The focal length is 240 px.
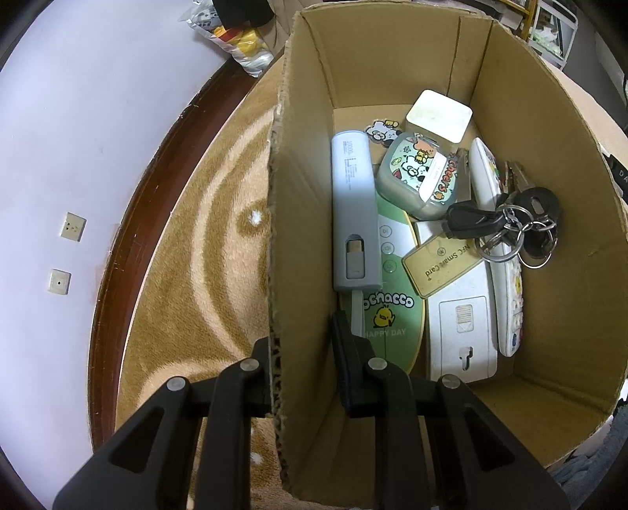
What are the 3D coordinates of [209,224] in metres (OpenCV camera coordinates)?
(-0.091, -0.028, 0.203)

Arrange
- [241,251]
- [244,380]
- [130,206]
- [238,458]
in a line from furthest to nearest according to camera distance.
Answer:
1. [130,206]
2. [241,251]
3. [244,380]
4. [238,458]

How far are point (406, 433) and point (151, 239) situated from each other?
101.3 cm

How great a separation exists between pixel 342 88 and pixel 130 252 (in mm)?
975

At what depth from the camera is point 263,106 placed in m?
0.225

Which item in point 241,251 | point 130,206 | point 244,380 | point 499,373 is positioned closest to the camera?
point 244,380

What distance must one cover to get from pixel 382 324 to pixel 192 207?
0.196m

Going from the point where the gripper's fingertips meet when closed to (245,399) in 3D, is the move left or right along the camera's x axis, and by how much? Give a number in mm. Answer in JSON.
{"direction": "left", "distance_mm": 20}

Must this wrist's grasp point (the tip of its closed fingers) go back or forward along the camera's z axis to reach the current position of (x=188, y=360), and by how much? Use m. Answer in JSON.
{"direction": "forward", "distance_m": 0.048}

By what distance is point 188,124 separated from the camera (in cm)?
81.3

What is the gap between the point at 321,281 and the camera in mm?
110

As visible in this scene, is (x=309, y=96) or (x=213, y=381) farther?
(x=309, y=96)

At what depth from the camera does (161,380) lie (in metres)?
0.178

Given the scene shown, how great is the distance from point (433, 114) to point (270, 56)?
98.0 cm

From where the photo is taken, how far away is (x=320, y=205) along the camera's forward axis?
0.381 feet

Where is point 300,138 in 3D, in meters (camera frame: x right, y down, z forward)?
(-0.004, -0.048, 0.090)

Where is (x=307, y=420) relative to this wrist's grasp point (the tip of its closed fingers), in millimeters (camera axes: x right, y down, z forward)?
(-1, 28, -53)

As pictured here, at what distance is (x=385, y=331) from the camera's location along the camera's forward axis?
13.7cm

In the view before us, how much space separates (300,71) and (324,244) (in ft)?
0.292

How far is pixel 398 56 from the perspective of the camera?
125 millimetres

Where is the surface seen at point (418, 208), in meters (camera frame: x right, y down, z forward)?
(0.067, -0.029, 0.138)

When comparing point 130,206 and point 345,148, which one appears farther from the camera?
point 130,206

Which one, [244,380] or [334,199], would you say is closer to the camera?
[244,380]

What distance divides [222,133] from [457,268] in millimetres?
257

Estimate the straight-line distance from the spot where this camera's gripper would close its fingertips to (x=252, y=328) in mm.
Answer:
66

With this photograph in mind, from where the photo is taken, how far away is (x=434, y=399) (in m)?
0.061

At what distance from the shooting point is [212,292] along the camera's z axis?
187 mm
